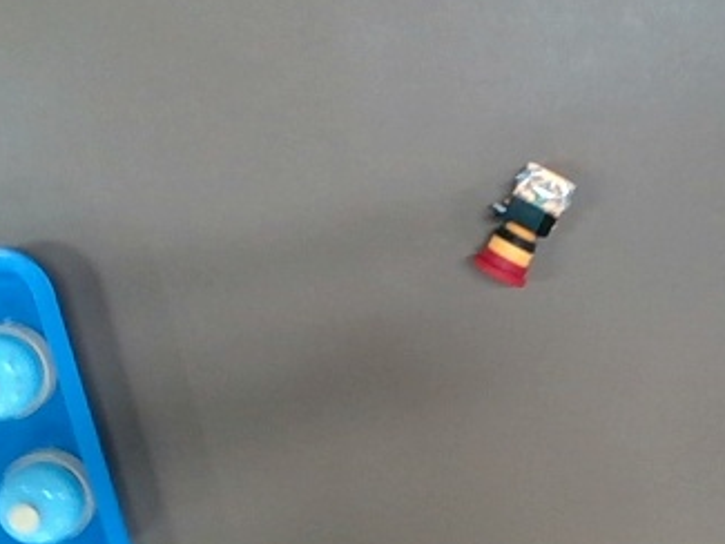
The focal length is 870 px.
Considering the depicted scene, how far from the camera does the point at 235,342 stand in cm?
61.1

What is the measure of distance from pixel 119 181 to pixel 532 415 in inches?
12.63

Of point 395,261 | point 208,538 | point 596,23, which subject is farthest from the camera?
point 208,538

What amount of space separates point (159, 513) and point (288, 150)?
0.280m

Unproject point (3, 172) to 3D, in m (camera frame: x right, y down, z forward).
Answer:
(-0.238, -0.067, 0.612)

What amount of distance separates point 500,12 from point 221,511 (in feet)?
1.305

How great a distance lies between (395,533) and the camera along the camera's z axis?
622 mm

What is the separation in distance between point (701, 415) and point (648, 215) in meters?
0.146

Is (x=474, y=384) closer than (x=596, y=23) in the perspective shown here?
No

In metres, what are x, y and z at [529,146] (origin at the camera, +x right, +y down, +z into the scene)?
(0.110, -0.082, 0.555)

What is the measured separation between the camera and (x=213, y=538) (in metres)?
0.643

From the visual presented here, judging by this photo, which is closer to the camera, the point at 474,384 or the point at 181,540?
the point at 474,384

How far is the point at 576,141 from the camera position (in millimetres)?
550

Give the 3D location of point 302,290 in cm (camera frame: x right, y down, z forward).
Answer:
(-3.9, 1.3, 59.7)

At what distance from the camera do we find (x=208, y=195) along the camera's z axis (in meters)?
0.594

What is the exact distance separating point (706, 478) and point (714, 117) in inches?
9.87

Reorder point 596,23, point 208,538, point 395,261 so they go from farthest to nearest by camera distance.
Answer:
point 208,538
point 395,261
point 596,23

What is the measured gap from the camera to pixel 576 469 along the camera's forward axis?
593 mm

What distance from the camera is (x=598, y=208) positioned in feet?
1.824

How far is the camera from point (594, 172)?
55.2 centimetres

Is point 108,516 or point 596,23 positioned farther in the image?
point 108,516

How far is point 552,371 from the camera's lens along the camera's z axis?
58.2cm

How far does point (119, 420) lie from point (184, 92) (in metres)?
0.234
